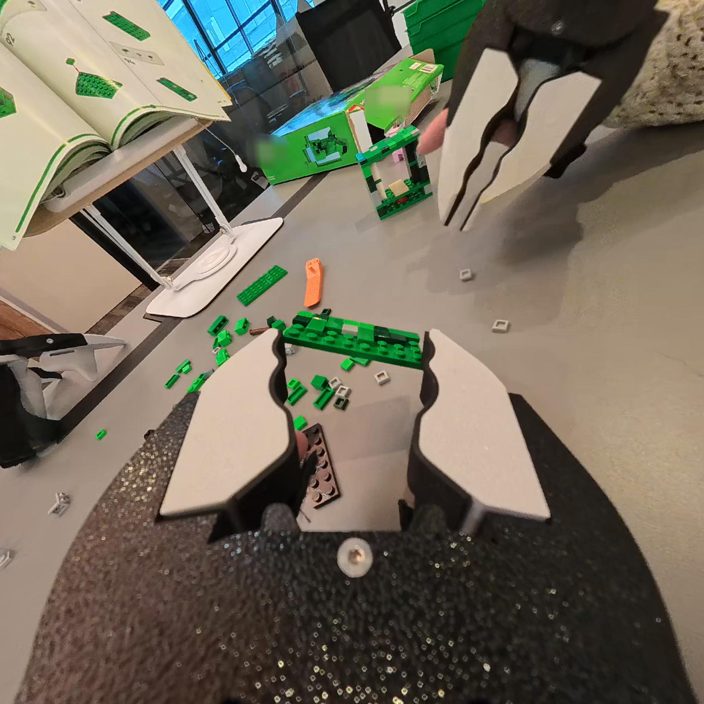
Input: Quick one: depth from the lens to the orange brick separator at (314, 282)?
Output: The orange brick separator at (314, 282) sits about 303mm away.
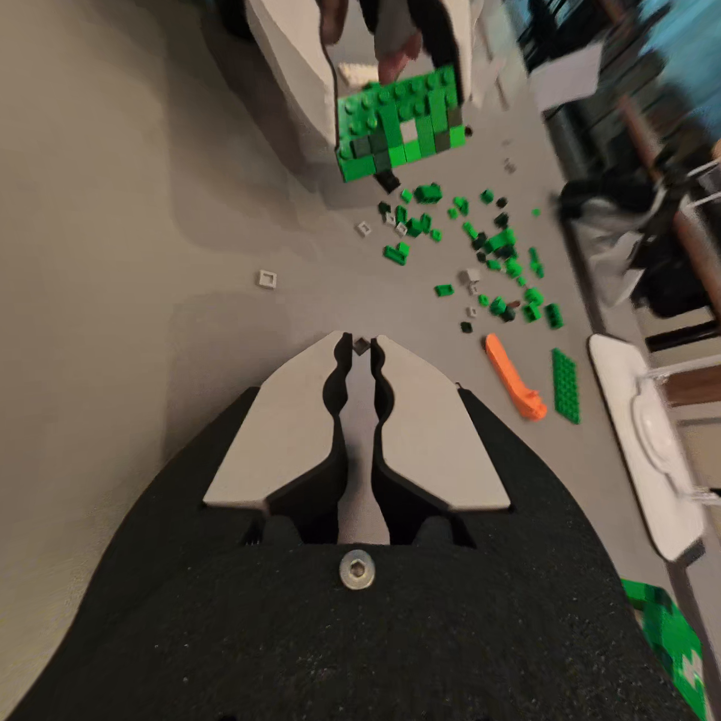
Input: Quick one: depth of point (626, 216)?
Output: Point (626, 216) sits about 386mm away.
